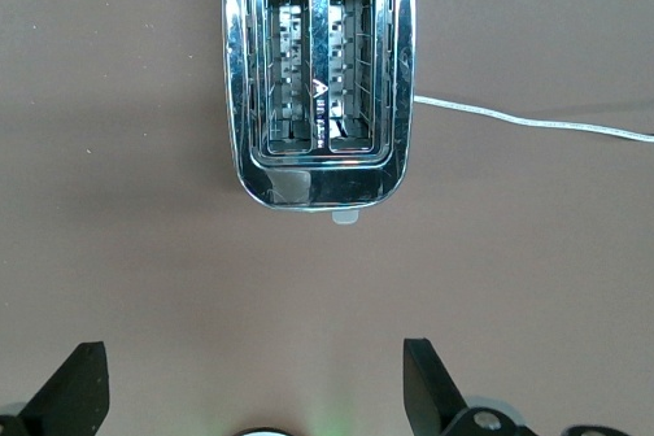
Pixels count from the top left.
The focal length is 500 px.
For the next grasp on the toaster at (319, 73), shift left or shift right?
Right.
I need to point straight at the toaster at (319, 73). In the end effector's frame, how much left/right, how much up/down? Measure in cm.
3.8 cm right, 10.6 cm up.
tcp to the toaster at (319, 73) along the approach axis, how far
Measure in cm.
25.7 cm.
